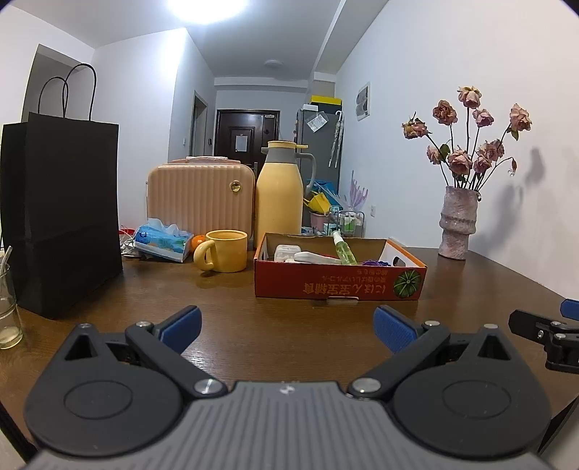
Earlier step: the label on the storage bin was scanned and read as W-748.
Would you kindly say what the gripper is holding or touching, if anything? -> The gripper does not appear to be holding anything.
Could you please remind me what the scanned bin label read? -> W-748
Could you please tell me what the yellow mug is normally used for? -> Holding drinks
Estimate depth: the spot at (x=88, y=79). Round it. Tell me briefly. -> Roughly 2.25 meters from the viewpoint.
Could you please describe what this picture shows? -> A brown surface in a white-walled room holds various household items, including a red box of objects, a tan suitcase and a vase of dried-looking flowers, with dark gripper parts in the foreground.
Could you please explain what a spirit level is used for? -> A spirit level is used to check whether a surface is perfectly horizontal or vertical.
